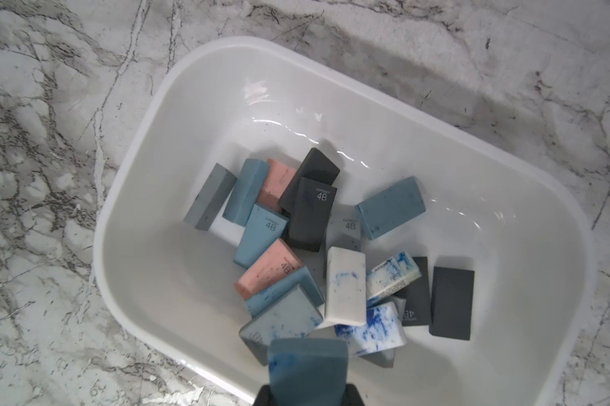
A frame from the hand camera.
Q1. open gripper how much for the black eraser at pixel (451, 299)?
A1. 2.8 cm

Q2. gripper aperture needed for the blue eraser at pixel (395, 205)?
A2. 2.5 cm

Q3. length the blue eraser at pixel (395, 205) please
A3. 4.5 cm

